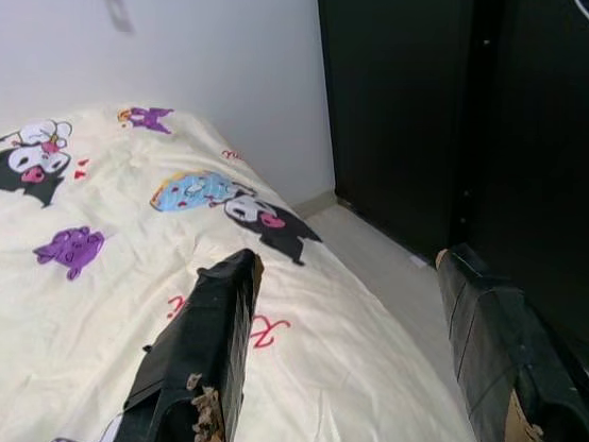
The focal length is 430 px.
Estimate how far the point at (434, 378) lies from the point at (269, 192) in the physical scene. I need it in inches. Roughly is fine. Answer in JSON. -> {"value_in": 16}
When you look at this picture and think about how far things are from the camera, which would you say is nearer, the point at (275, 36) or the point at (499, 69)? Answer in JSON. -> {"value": "point at (499, 69)"}
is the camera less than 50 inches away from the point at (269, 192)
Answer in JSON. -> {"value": true}
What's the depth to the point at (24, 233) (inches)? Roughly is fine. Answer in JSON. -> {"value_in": 25}
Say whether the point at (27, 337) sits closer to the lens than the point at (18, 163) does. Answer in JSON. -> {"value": true}
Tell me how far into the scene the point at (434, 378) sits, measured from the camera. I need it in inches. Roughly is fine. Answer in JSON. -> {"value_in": 18}
